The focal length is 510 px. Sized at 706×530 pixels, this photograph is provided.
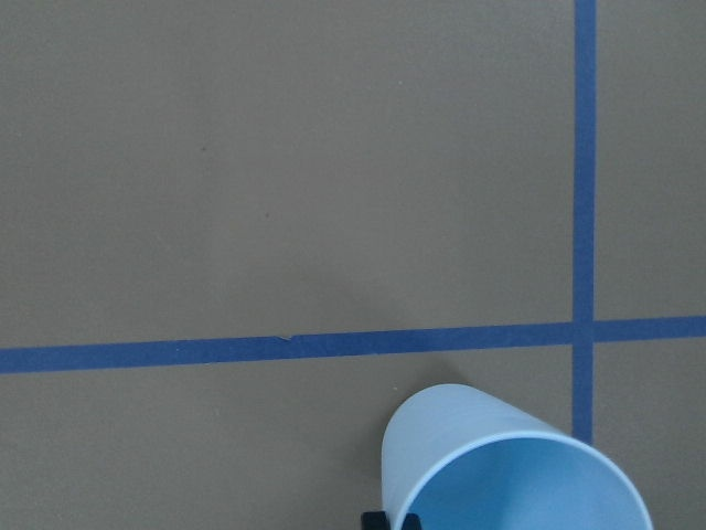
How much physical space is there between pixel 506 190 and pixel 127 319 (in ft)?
0.549

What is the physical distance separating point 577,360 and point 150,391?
0.186 m

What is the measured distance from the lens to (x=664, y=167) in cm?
23.4

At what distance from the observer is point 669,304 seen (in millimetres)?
239

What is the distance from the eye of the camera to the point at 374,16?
211mm

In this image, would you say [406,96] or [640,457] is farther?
[640,457]

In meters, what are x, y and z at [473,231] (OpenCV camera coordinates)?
(0.052, -0.016, 0.222)

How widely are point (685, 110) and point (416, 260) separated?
0.144 m

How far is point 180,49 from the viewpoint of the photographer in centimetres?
20.1

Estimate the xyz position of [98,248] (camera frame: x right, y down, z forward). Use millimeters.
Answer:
(-100, -7, 202)

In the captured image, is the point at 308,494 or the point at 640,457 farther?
the point at 640,457

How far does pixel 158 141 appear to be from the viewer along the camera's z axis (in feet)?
0.663

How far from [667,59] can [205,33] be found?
0.203 metres

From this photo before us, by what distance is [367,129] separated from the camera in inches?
8.39

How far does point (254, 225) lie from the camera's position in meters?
0.209

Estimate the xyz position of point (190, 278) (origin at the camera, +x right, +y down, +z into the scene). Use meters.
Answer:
(-0.066, 0.005, 0.207)

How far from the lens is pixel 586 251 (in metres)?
0.229

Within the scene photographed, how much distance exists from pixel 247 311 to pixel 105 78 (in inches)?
4.18

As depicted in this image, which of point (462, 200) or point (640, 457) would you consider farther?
point (640, 457)

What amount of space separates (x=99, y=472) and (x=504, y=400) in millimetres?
174

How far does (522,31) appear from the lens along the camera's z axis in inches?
8.67
